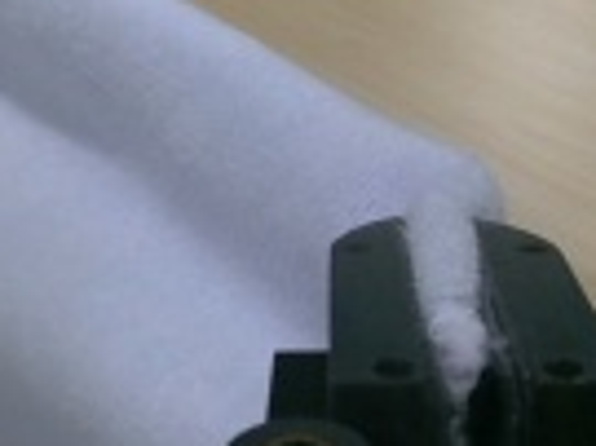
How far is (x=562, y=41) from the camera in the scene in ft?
1.378

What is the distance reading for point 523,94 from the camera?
39.7 cm

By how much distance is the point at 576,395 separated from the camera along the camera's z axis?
74mm

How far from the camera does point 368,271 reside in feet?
0.312

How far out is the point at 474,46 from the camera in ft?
1.404

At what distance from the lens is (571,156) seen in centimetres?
36.5

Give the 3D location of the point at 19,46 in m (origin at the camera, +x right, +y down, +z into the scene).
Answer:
(-0.057, -0.036, 0.202)

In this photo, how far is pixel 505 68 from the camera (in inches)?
16.22

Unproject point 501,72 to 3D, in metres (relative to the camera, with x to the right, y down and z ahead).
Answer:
(0.088, -0.065, 0.411)

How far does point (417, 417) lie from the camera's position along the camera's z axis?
0.076 metres

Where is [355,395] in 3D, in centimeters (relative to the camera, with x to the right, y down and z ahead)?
(0.5, 1.4, 7.6)

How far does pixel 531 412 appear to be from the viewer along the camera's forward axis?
0.247 ft
